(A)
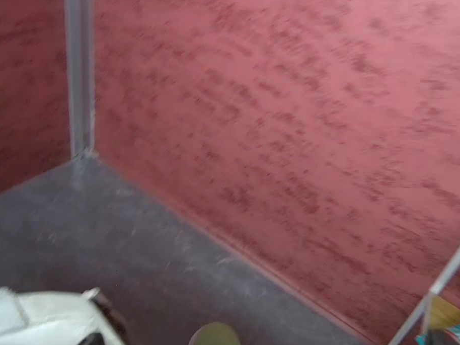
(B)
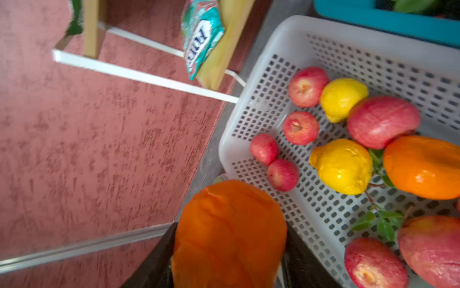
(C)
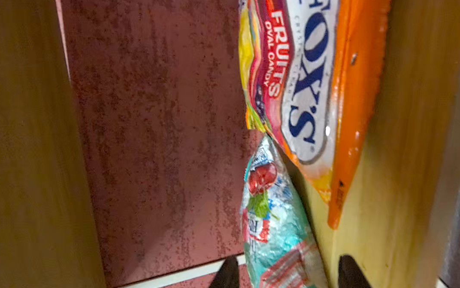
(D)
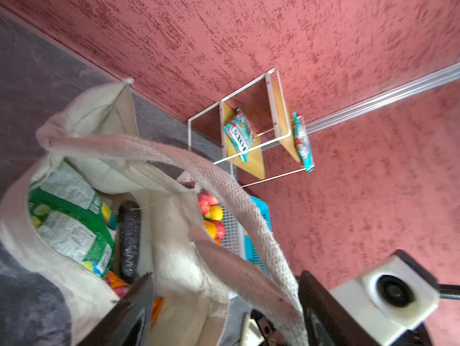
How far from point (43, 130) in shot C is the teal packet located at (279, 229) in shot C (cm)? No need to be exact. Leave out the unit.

16

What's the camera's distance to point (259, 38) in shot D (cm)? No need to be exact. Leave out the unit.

47

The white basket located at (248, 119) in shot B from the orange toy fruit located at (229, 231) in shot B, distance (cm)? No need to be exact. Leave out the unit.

27

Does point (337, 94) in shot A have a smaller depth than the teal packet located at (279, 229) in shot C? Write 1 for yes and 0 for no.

0

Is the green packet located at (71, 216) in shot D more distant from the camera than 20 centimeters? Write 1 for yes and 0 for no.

1

